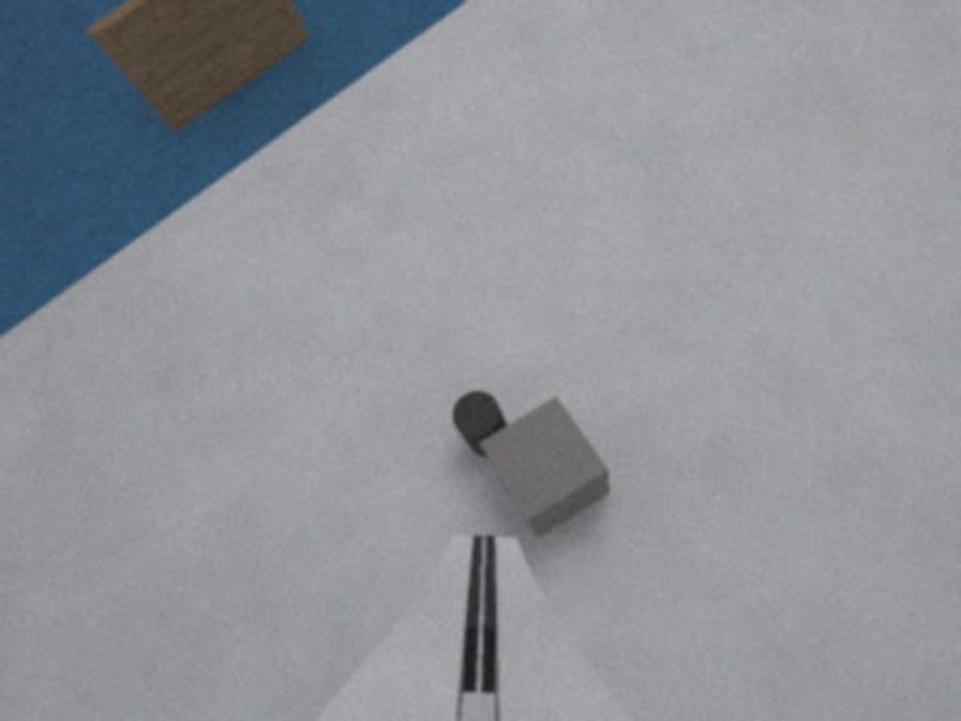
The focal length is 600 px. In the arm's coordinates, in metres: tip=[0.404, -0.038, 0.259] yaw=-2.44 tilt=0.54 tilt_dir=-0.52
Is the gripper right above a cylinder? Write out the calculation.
Cylinder: pixel (477, 419)
Where the gripper would land: (561, 616)
Gap right in the image ≈ -0.040 m
Gap up in the image ≈ 0.095 m
Image right, in the arm's axes = (cos(yaw), sin(yaw)) = (cos(-2.44), sin(-2.44)) = (-0.764, -0.645)
Image up, in the arm's axes = (-sin(yaw), cos(yaw)) = (0.645, -0.764)
Move = gap right × image right + gap up × image up = -0.040 × (-0.764, -0.645) + 0.095 × (0.645, -0.764) = (0.092, -0.047) m
Goal = tip + move = (0.404, -0.038) + (0.092, -0.047) = (0.496, -0.085) m
Length of the move = √(0.092² + (-0.047)²) = 0.103 m
Lined up (within 0.02 m)? 0.103 ≥ 0.02, so no
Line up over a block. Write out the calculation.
Block: pixel (547, 466)
Where the gripper would land: (561, 616)
Gap right in the image ≈ -0.002 m
Gap up in the image ≈ 0.066 m
Image right, in the arm's axes = (cos(yaw), sin(yaw)) = (cos(-2.44), sin(-2.44)) = (-0.764, -0.645)
Image up, in the arm's axes = (-sin(yaw), cos(yaw)) = (0.645, -0.764)
Move = gap right × image right + gap up × image up = -0.002 × (-0.764, -0.645) + 0.066 × (0.645, -0.764) = (0.044, -0.049) m
Goal = tip + move = (0.404, -0.038) + (0.044, -0.049) = (0.448, -0.087) m
Length of the move = √(0.044² + (-0.049)²) = 0.066 m
Already lined up (within 0.02 m)? 0.066 ≥ 0.02, so no
